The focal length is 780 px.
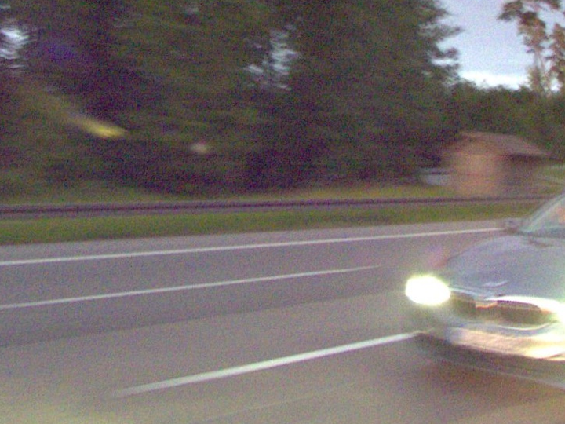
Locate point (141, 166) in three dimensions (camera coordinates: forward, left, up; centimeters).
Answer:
(4373, 797, 245)

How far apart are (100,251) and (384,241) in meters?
6.32

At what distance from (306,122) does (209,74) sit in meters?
10.7

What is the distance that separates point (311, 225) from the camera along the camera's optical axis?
71.4 feet

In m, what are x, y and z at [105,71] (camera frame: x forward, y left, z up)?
(66.62, 15.35, 11.76)

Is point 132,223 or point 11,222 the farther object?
point 132,223

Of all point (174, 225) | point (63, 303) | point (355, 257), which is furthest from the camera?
point (174, 225)

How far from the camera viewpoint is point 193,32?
1295 inches

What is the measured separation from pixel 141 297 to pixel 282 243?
7.65 meters

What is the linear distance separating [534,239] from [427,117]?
1877 inches

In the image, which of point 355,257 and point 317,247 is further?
point 317,247

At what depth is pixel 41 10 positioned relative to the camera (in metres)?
39.9

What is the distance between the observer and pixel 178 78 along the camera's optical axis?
32543 mm

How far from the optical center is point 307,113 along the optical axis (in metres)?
42.2

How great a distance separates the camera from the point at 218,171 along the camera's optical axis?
111 ft

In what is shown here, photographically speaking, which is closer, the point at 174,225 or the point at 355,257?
the point at 355,257

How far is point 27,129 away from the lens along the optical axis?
36.4m

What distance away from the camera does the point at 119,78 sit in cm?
6778

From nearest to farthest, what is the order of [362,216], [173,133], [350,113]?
[362,216]
[173,133]
[350,113]

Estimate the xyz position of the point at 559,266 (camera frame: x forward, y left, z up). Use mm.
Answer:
(5483, -1908, -357)

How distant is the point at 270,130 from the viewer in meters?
51.7

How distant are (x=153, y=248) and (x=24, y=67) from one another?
921 inches

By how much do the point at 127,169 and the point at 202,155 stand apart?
26.7 ft
